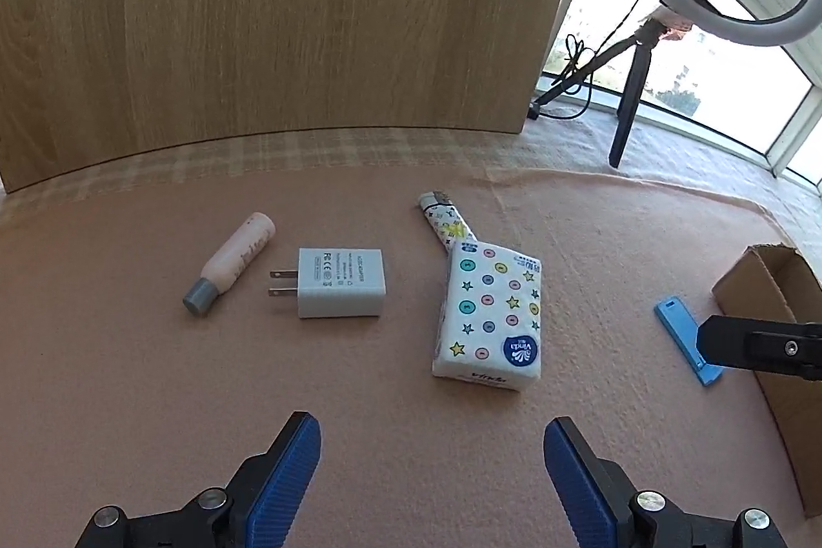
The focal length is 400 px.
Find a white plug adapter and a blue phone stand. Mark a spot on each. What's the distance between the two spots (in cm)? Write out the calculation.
White plug adapter: at (337, 283), depth ≈ 20.1 cm
Blue phone stand: at (682, 335), depth ≈ 26.8 cm
Difference in the image plane ≈ 24.8 cm
Depth difference = 26.8 − 20.1 = 6.7 cm
Straight-line distance = √(difference in the image plane² + depth difference²) = √(24.8² + 6.7²) = 25.7 cm
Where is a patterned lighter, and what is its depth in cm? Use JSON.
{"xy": [445, 219], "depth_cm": 26.6}
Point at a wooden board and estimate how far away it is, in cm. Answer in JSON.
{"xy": [276, 15], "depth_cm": 22.7}
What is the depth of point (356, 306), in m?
0.210
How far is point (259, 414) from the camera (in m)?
0.177
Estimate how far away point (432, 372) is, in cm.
21.1
